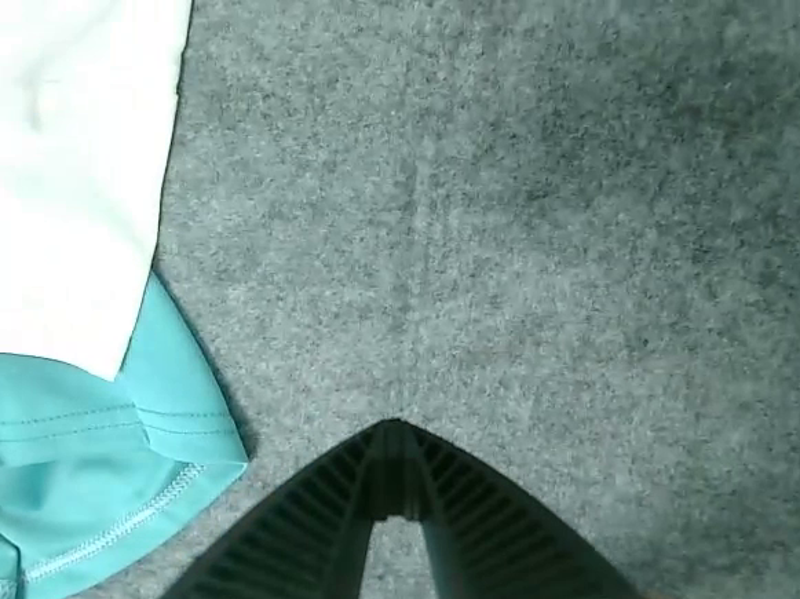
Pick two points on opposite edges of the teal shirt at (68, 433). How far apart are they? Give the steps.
Physical span ≈ 9.2 cm
Edge pixels: (27, 357), (137, 559)
Span in the image = √((137 - 27)² + (559 - 357)²) = 230 px
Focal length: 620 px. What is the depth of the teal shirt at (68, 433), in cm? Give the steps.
Distance = focal length × physical span / span in the image = 620 × 9.2 / 230 = 24.8 cm
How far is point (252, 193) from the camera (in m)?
0.214
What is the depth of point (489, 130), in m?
0.206
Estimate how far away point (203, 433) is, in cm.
22.7
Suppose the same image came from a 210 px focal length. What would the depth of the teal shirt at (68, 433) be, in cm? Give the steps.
Distance = focal length × physical span / span in the image = 210 × 9.2 / 230 = 8.4 cm
